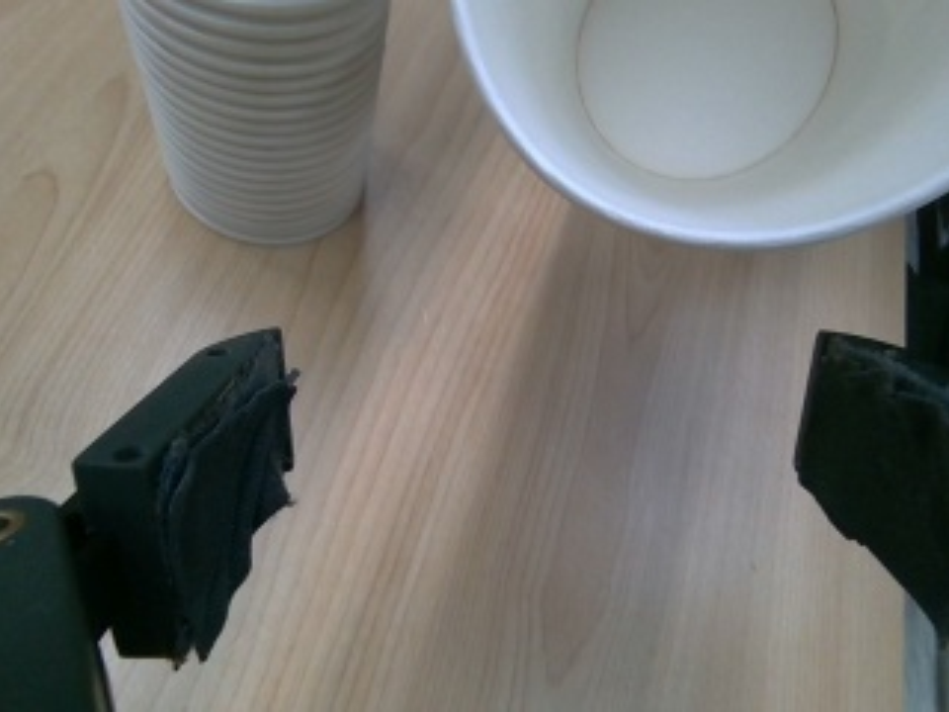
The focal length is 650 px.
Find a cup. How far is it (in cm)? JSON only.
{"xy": [259, 66], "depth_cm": 16.2}
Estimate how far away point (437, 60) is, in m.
0.29
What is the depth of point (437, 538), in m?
0.21
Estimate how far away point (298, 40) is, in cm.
15.8
